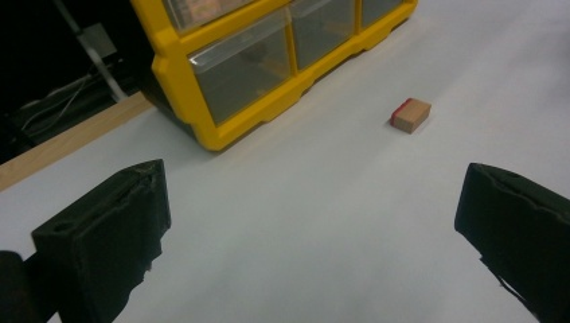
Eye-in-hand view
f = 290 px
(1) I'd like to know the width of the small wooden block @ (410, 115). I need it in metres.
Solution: 0.037 m
